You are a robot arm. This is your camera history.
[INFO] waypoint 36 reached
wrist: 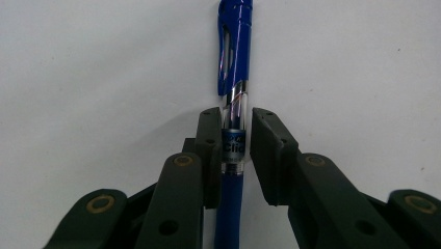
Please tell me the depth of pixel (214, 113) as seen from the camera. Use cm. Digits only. 9.3
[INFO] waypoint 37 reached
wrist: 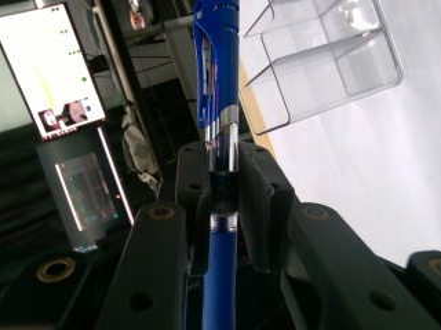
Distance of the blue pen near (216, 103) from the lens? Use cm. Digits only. 9.5
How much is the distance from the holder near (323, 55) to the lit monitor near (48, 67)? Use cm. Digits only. 143.1
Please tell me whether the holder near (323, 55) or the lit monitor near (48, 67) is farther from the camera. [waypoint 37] lit monitor
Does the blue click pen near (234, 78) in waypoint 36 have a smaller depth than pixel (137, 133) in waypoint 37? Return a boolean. true
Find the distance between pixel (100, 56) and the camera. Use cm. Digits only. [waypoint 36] 10.8
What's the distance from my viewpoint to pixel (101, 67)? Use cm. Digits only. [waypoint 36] 10.8
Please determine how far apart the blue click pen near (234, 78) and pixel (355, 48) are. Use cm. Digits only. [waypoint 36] 6.8
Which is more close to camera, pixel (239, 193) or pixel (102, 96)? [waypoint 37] pixel (239, 193)
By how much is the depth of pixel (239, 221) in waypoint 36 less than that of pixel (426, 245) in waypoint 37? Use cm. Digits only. 15.9
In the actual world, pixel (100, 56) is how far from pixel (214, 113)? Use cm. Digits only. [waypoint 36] 6.4
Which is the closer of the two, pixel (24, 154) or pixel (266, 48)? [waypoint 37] pixel (266, 48)
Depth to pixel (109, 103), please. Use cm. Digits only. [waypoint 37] 138.3
